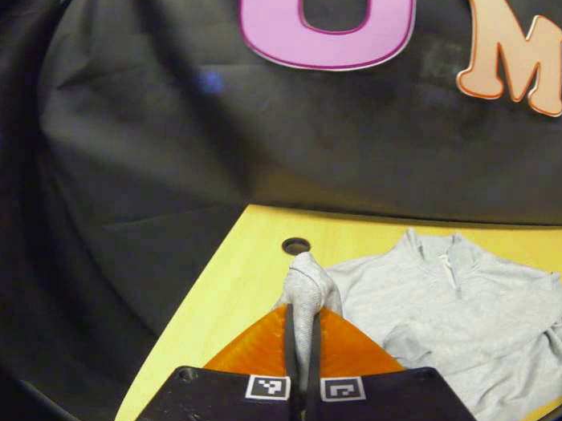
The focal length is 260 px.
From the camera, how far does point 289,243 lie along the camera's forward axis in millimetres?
483

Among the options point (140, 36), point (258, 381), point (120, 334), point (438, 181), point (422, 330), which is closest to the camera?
point (258, 381)

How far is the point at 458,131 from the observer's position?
1.237ft

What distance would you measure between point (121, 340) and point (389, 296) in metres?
0.696

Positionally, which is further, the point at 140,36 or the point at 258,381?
the point at 140,36

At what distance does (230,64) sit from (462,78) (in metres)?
0.410

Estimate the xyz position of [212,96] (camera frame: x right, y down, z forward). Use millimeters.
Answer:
(-126, -224, 401)

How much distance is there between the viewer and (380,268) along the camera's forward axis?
1.282 feet

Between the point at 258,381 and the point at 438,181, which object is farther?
the point at 438,181

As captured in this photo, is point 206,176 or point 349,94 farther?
point 206,176

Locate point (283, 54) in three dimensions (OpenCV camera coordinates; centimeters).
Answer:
(-0.4, -28.5, 34.6)

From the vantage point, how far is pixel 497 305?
10.36 inches

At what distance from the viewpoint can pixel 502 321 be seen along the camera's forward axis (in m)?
0.230

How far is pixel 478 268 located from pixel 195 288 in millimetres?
489

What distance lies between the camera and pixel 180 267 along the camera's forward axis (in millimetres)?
599

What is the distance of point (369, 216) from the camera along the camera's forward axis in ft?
1.806

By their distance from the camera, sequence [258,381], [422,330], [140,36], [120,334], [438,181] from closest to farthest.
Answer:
[258,381] → [422,330] → [140,36] → [438,181] → [120,334]

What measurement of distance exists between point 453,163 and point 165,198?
60.1cm

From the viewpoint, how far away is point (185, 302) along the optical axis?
359mm

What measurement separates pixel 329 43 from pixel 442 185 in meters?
0.383

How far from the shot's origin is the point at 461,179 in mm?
437

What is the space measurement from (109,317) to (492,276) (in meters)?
0.863

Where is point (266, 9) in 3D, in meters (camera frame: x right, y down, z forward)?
(-0.037, -0.368, 0.294)
